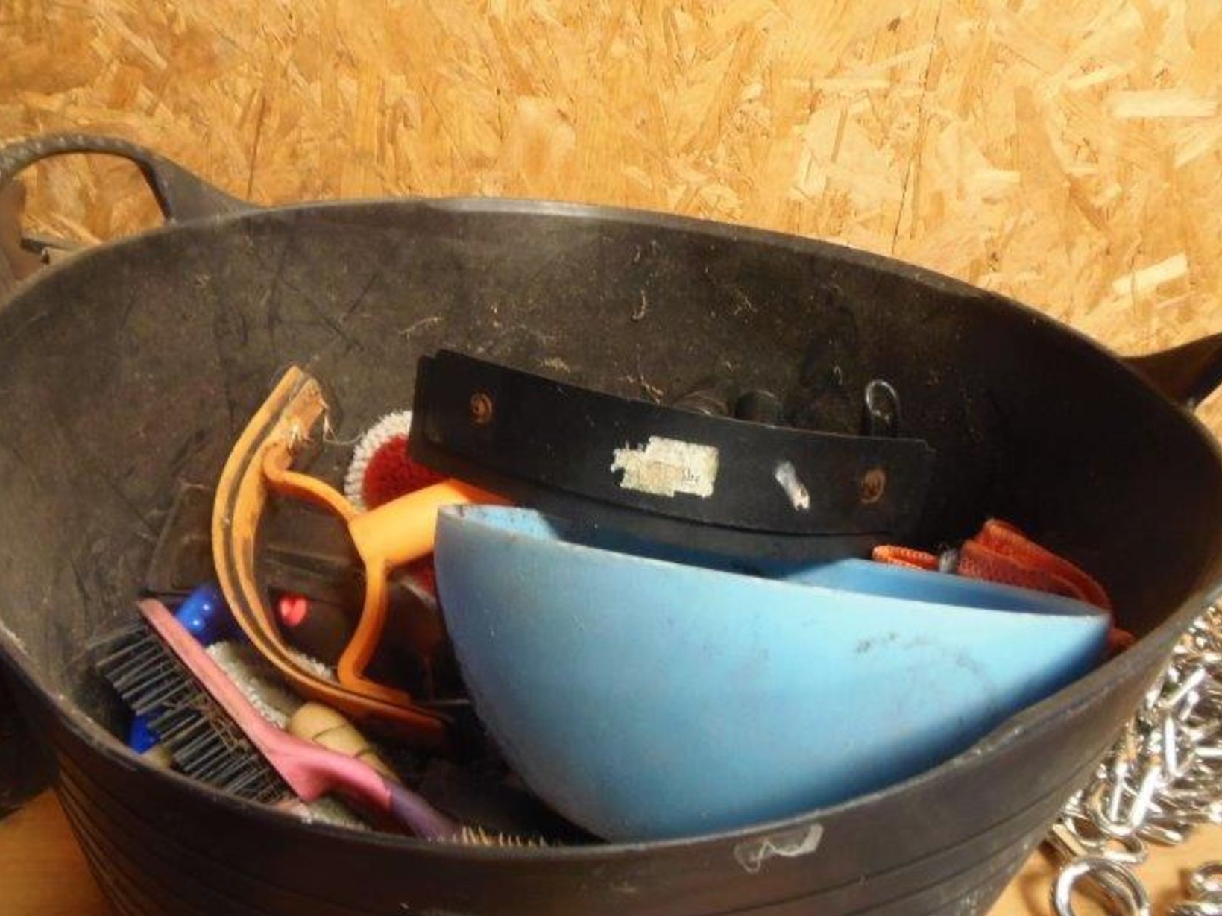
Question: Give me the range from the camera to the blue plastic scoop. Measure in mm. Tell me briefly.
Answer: Depth: 510 mm.

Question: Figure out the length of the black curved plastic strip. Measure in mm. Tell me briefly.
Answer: 173 mm.

